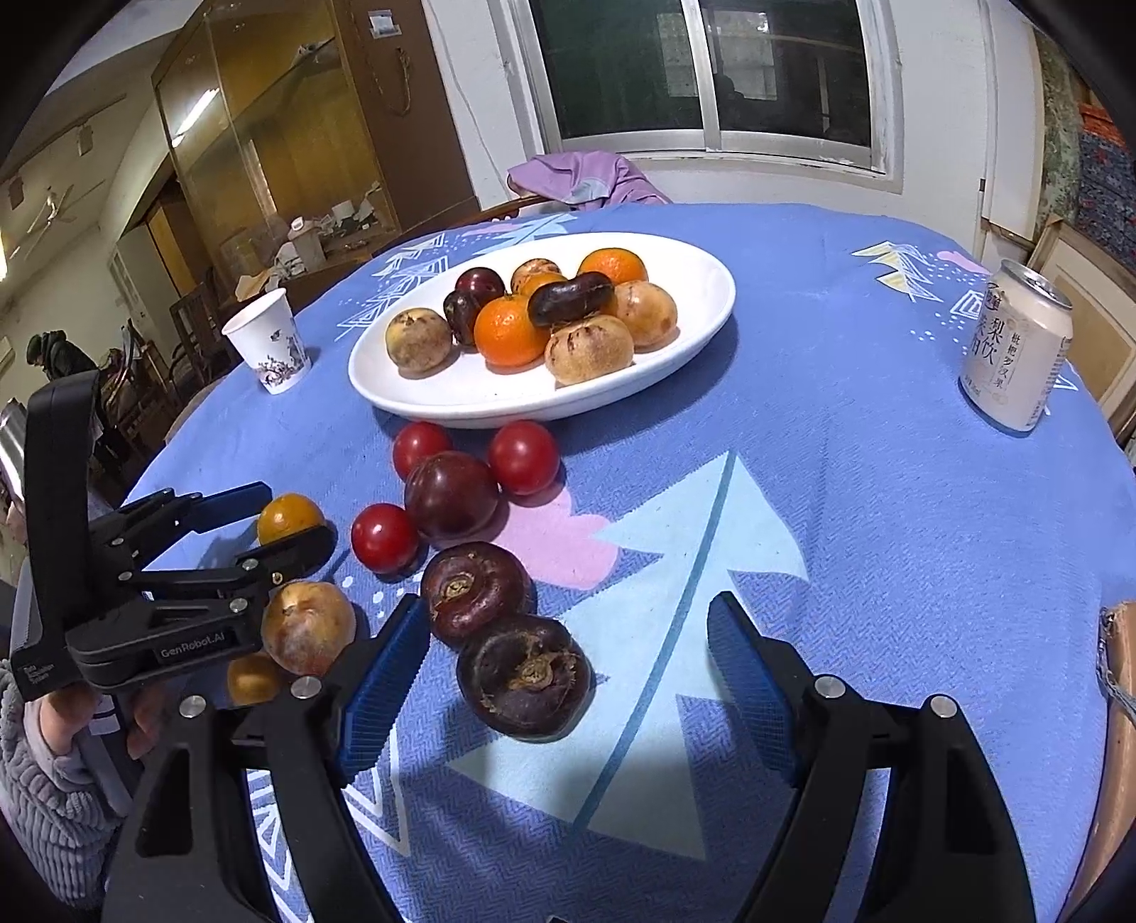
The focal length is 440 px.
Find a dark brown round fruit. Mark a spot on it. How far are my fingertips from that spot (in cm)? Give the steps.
Where the fingertips would meet: pixel (574, 604), depth ≈ 12.9 cm
Dark brown round fruit: pixel (451, 495), depth ≈ 16.4 cm
Forward = object depth - fingertip depth = 16.4 - 12.9 = 3.5 cm
Right of the fingertips ≈ -4.7 cm
Down from the fingertips ≈ -3.2 cm
Straight-line distance = sqrt(forward^2 + right^2 + down^2) = sqrt(3.5^2 + (-4.7)^2 + (-3.2)^2) = 6.7 cm
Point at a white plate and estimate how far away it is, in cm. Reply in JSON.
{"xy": [479, 408], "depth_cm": 18.2}
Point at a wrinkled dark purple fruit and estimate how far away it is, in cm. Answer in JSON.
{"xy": [522, 674], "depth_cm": 12.1}
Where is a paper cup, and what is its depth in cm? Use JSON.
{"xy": [266, 338], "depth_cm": 30.1}
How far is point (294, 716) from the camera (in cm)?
6.2
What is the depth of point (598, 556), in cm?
16.9
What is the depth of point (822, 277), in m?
0.29
